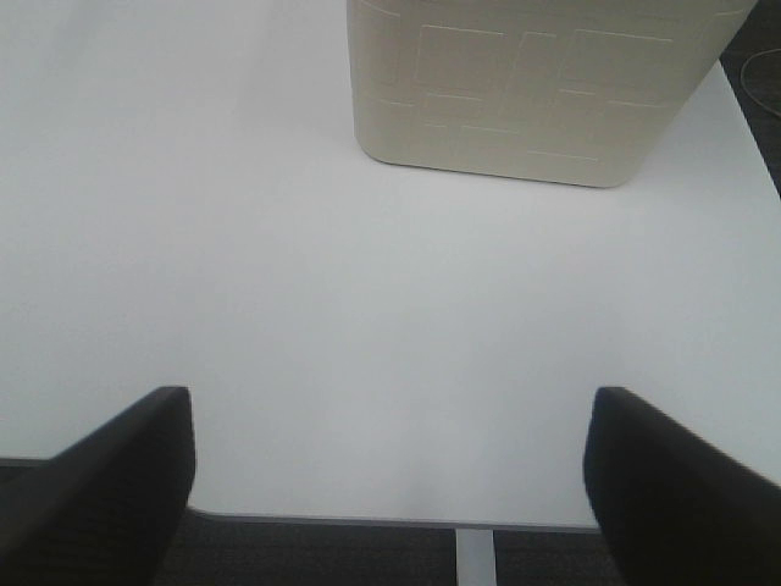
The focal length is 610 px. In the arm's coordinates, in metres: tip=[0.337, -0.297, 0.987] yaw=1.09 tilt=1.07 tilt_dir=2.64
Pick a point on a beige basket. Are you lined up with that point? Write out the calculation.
Beige basket: pixel (536, 86)
Spot straight below the gripper: below the picture
Gap right in the picture ≈ 0.099 m
Gap up in the picture ≈ 0.279 m
Picture right, in the arm's axes = (cos(yaw), sin(yaw)) = (cos(1.09), sin(1.09)) = (0.462, 0.887)
Picture up, in the arm's axes = (-sin(yaw), cos(yaw)) = (-0.887, 0.462)
Move = gap right × picture right + gap up × picture up = 0.099 × (0.462, 0.887) + 0.279 × (-0.887, 0.462) = (-0.202, 0.217) m
Goal = tip + move = (0.337, -0.297) + (-0.202, 0.217) = (0.135, -0.080) m
Distance to move = √((-0.202)² + 0.217²) = 0.296 m
Lined up (within 0.02 m)? 0.296 ≥ 0.02, so no
